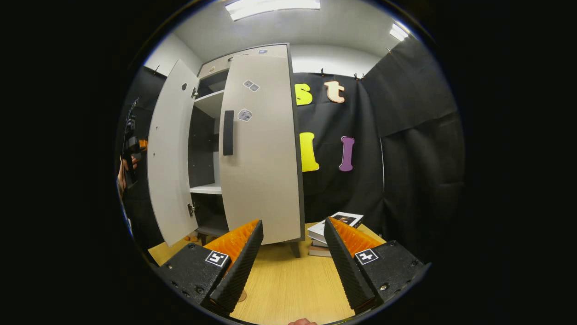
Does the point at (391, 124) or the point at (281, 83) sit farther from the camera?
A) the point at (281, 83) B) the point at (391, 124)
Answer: B
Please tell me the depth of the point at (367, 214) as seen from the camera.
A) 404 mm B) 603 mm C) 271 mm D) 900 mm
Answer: D
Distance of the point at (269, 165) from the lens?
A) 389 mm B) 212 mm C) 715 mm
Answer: A
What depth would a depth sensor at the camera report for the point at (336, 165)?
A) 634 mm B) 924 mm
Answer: B
